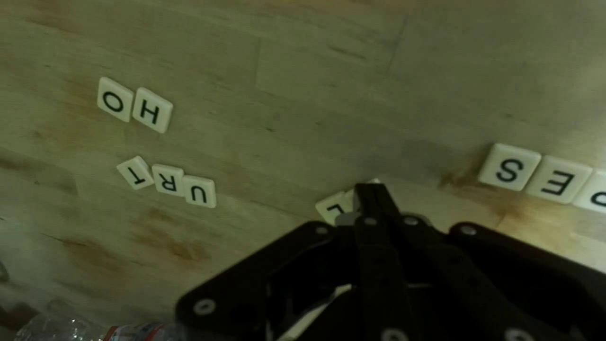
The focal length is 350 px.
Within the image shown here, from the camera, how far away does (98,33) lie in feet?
0.548

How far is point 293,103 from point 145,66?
76mm

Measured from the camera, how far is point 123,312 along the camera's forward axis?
0.312 m

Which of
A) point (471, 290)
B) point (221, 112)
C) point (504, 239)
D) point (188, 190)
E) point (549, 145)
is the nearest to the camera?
point (471, 290)

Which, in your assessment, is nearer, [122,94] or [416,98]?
[416,98]

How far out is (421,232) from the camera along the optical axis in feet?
0.395

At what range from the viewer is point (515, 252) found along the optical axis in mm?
108

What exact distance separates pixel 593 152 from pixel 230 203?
0.576 ft

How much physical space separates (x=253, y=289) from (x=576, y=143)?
0.138 meters

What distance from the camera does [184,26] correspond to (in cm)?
15.4

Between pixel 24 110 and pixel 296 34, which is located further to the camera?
pixel 24 110

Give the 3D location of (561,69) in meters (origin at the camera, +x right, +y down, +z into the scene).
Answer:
(0.094, -0.037, 0.127)

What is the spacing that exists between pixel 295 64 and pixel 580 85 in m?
0.110

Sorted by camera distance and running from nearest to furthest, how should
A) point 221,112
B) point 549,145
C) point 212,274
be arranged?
point 549,145 < point 221,112 < point 212,274

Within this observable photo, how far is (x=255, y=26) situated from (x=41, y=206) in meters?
0.222

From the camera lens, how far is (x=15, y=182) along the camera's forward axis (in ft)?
0.813

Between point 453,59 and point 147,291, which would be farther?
point 147,291

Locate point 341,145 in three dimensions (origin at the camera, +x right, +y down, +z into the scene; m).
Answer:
(0.017, -0.013, 0.167)

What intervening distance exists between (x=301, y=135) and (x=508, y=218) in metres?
0.106

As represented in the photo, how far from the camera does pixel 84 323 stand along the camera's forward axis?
34.3cm

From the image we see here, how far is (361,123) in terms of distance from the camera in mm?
158

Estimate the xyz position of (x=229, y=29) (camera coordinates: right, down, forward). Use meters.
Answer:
(-0.033, -0.062, 0.150)

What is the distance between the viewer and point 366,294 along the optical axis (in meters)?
0.082
